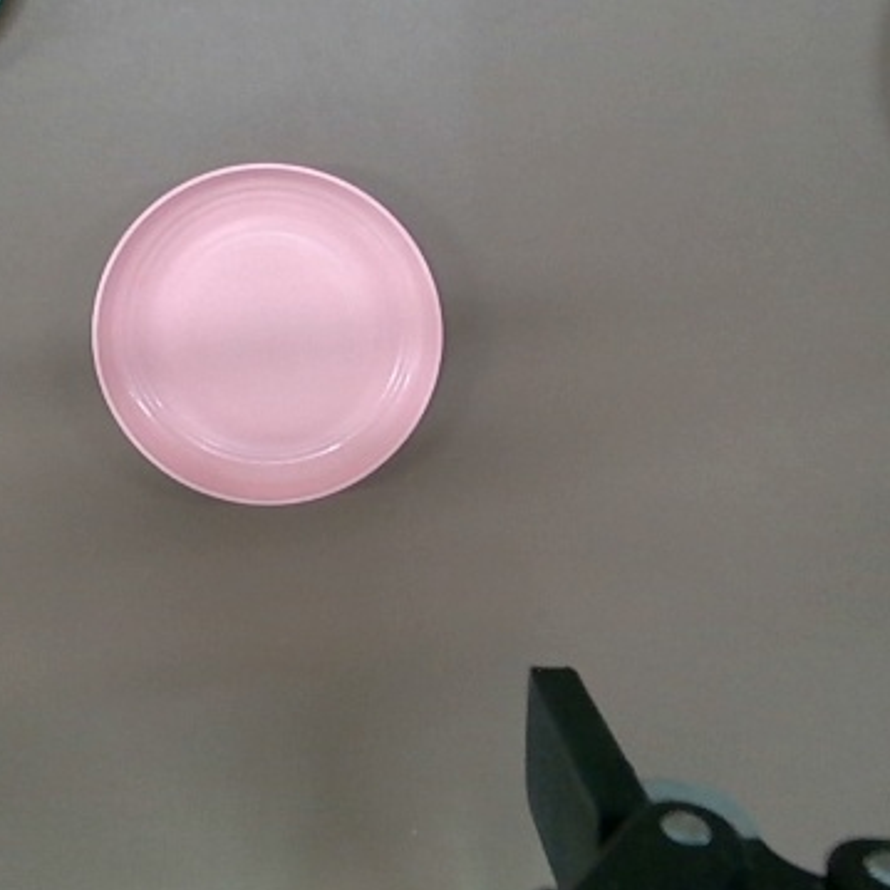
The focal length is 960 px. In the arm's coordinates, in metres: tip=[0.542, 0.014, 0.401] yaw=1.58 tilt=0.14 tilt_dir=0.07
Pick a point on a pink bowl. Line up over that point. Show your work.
Pink bowl: at (268, 321)
Where the gripper would land: (283, 272)
Gap right in the picture ≈ -0.009 m
Gap up in the picture ≈ -0.028 m
Picture right, in the arm's axes = (cos(yaw), sin(yaw)) = (cos(1.58), sin(1.58)) = (-0.009, 1.000)
Picture up, in the arm's axes = (-sin(yaw), cos(yaw)) = (-1.000, -0.009)
Move = gap right * picture right + gap up * picture up = -0.009 * (-0.009, 1.000) + (-0.028) * (-1.000, -0.009) = (0.028, -0.009) m
Target = tip + move = (0.542, 0.014) + (0.028, -0.009) = (0.570, 0.005) m
Length of the move = sqrt(0.028^2 + (-0.009)^2) = 0.029 m
Already lined up (within 0.02 m)? 0.029 >= 0.02, so no
